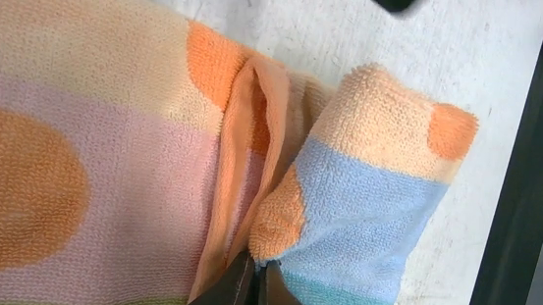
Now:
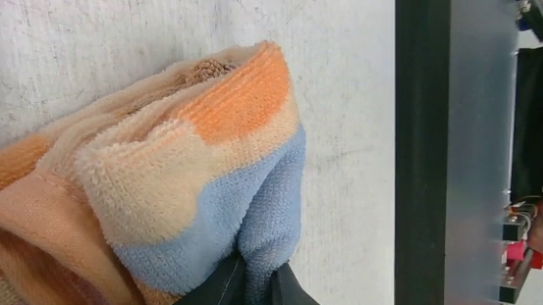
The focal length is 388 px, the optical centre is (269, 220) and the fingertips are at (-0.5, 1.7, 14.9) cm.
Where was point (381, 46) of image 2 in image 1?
[480, 215]
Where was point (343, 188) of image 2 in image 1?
out of view
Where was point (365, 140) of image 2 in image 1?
[445, 289]
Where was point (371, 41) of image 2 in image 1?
[473, 210]
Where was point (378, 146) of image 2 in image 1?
[455, 296]
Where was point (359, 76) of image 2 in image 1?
[455, 235]
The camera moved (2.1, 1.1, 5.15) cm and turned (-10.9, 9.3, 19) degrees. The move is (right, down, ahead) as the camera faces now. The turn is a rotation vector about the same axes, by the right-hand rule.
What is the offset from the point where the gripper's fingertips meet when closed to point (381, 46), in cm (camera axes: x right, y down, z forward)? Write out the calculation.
Same point in image 1: (480, 215)
Lens distortion: small
Without the rotation = (480, 215) rotated by (10.9, -9.3, -19) degrees = (387, 87)
Disparity in y = 87 − 46 = 41 px
Pixels from centre = 87 − 220 = -133 px
Depth = (focal length × move down − pixels from centre × move ahead) / disparity = (388 × 1.1 − (-133) × 5.15) / 41 = (426.8 − (-684.95)) / 41 = 1111.75 / 41 = 27.1 cm
Right of the camera ≈ 7.9 cm
Down from the camera ≈ -12.3 cm
From the fingertips = (right, down, depth) − fingertips = (7.9, -12.3, 27.1) − (-0.5, 1.7, 14.9) = (8.4, -14.0, 12.2) cm
Is that point where the fingertips would close? no
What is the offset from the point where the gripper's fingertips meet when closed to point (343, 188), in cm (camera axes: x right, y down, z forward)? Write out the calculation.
Same point in image 1: out of view, so can't triangulate
Depth ≈ 23.7 cm
Right of the camera = (x − centre x) × depth / focal length = (343 − 269) × 23.7 / 388 = 4.5 cm
Down from the camera = (y − centre y) × depth / focal length = (188 − 220) × 23.7 / 388 = -2.0 cm
From the fingertips = (right, down, depth) − fingertips = (4.5, -2.0, 23.7) − (-0.5, 1.7, 14.9) = (5.0, -3.7, 8.8) cm
Is that point where the fingertips would close? no
